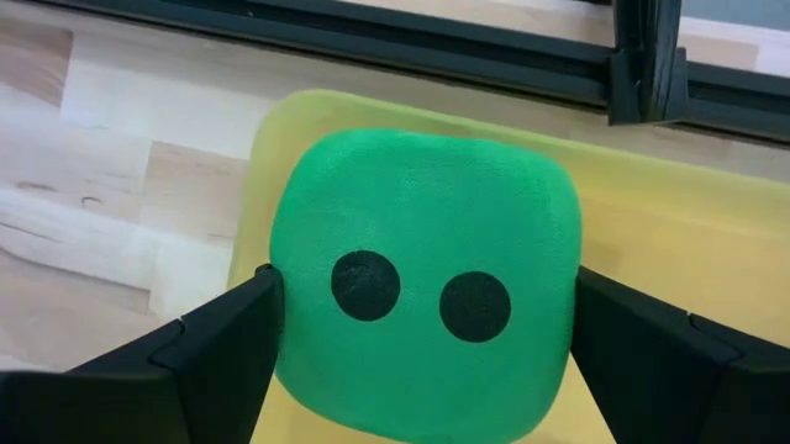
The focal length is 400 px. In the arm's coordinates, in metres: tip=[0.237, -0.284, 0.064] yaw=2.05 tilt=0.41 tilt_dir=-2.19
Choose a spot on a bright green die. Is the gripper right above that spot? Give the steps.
Bright green die: at (426, 232)
Going straight down, the gripper lands at: (432, 289)
Offset right in the picture: about 0.000 m
Offset up in the picture: about 0.015 m
Picture right, in the arm's axes = (cos(yaw), sin(yaw)) = (cos(2.05), sin(2.05)) = (-0.461, 0.887)
Picture up, in the arm's axes = (-sin(yaw), cos(yaw)) = (-0.887, -0.461)
Move = offset right * picture right + offset up * picture up = 0.000 * (-0.461, 0.887) + 0.015 * (-0.887, -0.461) = (-0.013, -0.007) m
New position = tip + move = (0.237, -0.284) + (-0.013, -0.007) = (0.224, -0.291) m
Distance to move = sqrt((-0.013)^2 + (-0.007)^2) = 0.015 m
Lined up (within 0.02 m)? 0.015 < 0.02, so yes
